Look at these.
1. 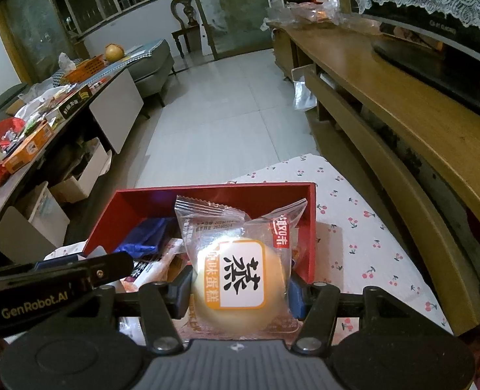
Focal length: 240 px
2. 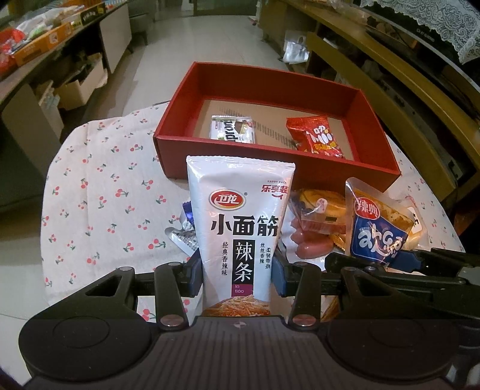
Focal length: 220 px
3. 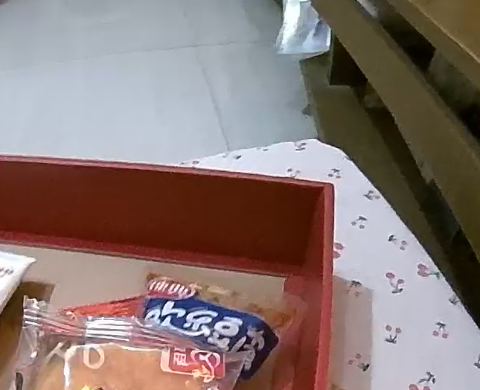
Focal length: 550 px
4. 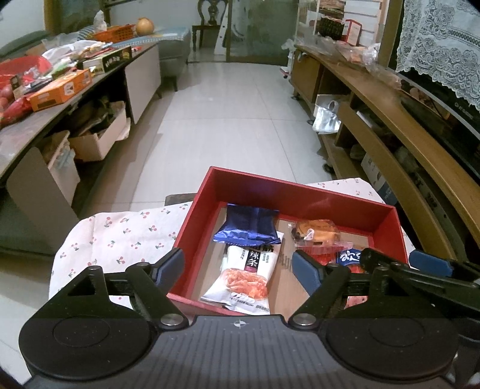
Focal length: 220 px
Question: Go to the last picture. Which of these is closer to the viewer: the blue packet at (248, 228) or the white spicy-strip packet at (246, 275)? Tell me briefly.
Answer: Should be the white spicy-strip packet.

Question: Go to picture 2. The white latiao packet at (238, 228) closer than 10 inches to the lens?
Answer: yes

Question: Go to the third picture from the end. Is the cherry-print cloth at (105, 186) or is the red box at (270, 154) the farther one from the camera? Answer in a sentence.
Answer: The cherry-print cloth is further.

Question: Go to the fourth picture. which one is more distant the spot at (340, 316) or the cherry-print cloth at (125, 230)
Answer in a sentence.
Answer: The cherry-print cloth at (125, 230) is farther.

